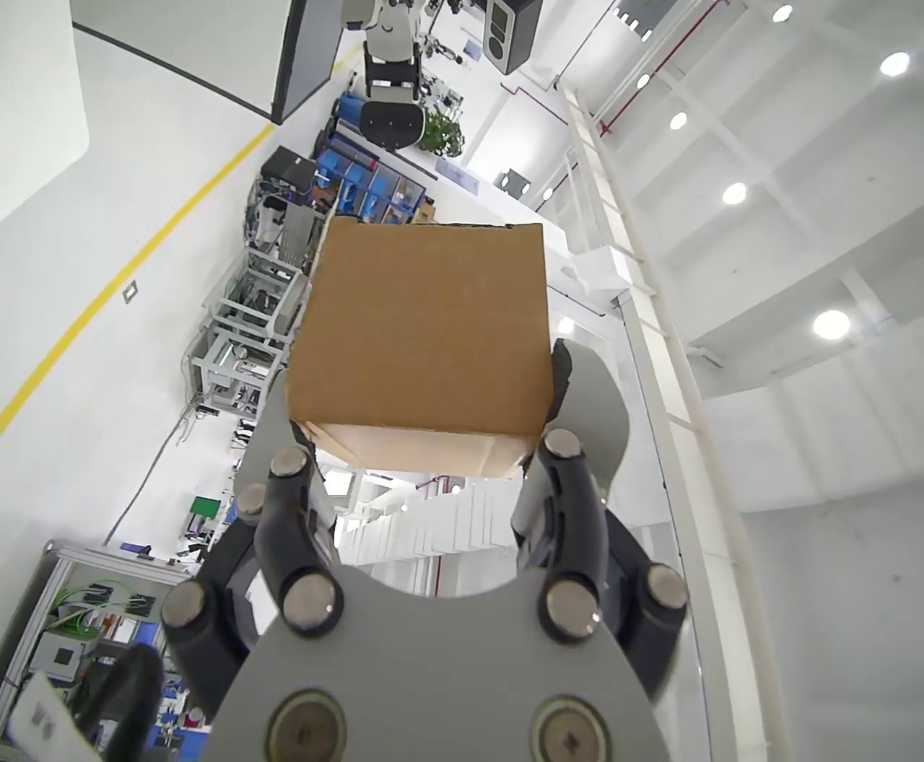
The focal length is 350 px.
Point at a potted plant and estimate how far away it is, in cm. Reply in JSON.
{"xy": [441, 138], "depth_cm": 468.1}
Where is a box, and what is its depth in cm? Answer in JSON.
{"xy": [421, 364], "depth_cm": 10.5}
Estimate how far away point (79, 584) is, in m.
2.036
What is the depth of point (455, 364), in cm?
10.4
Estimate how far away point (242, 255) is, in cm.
359.9
